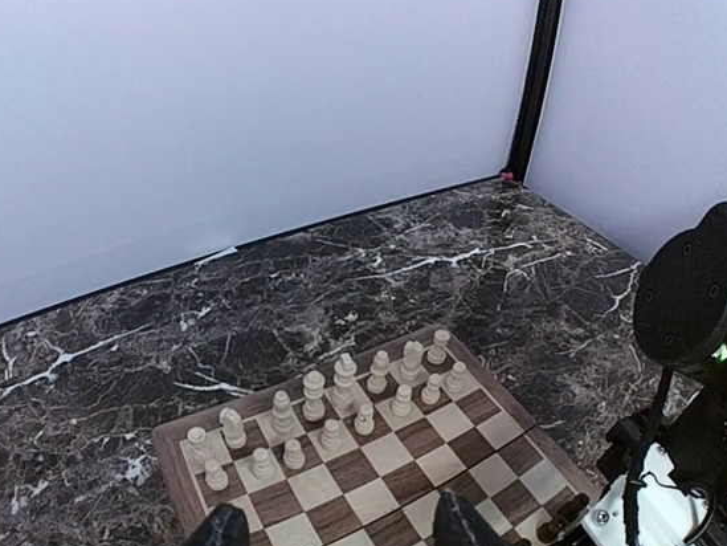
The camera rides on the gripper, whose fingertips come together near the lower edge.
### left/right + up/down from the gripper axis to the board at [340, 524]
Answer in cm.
The gripper should go 0.3 cm right and 17.9 cm down.

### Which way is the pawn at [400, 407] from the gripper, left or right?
Easy: right.

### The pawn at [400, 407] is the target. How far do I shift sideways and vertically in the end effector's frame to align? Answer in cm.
To line the gripper up with the pawn at [400, 407] in its own frame, it should move 5.1 cm right and 14.8 cm down.

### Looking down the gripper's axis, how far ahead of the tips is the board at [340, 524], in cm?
The board at [340, 524] is 12.6 cm ahead.

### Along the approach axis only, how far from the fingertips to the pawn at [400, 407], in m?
Around 0.217 m forward.

